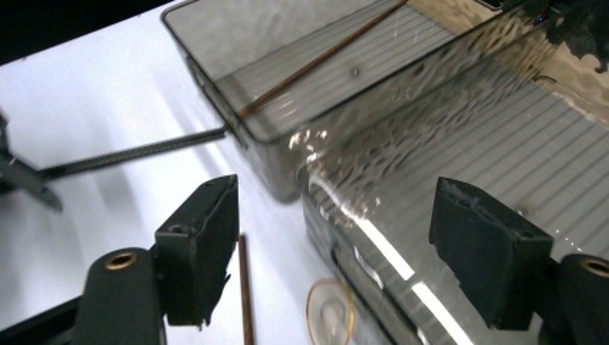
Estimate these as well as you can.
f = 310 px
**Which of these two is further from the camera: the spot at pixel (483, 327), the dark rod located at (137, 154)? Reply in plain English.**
Of the two, the spot at pixel (483, 327) and the dark rod located at (137, 154), the farther is the dark rod located at (137, 154).

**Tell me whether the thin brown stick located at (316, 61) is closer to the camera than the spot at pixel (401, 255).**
No

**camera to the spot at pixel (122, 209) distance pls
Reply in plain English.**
The distance between the lens and the spot at pixel (122, 209) is 23.5 cm.

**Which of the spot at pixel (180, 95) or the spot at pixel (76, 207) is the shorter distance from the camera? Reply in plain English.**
For the spot at pixel (180, 95) versus the spot at pixel (76, 207), closer to the camera is the spot at pixel (76, 207).

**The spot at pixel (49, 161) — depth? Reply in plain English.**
The estimated depth of the spot at pixel (49, 161) from the camera is 26.3 cm.

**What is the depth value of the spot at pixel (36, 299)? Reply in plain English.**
The spot at pixel (36, 299) appears at a camera distance of 20.4 cm.

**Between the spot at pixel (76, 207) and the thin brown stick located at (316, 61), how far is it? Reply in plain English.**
The thin brown stick located at (316, 61) and the spot at pixel (76, 207) sit about 23.7 cm from each other.

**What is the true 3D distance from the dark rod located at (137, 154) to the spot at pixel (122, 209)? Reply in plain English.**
The vector from the dark rod located at (137, 154) to the spot at pixel (122, 209) has a length of 4.8 cm.

